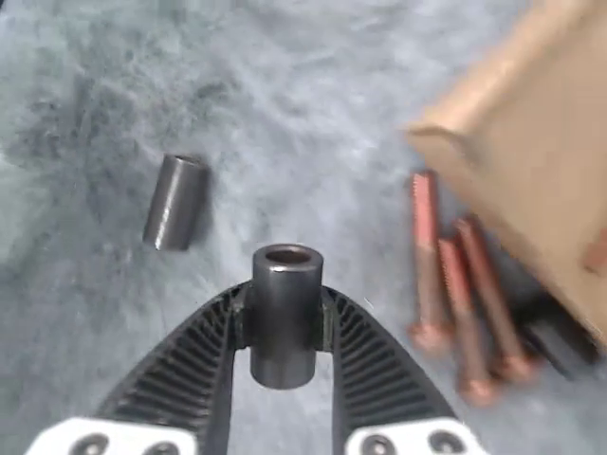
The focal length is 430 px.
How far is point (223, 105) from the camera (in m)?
0.164
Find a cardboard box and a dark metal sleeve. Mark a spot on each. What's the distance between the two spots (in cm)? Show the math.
Cardboard box: at (531, 161), depth ~ 17.2 cm
Dark metal sleeve: at (286, 275), depth ~ 10.9 cm
Offset across the image ~ 10.2 cm
Depth offset = 17.2 - 10.9 = 6.3 cm
Straight-line distance = sqrt(offset across the image**2 + depth offset**2) = sqrt(10.2**2 + 6.3**2) = 12.0 cm
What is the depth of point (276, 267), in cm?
10.9
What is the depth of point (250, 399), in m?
0.187
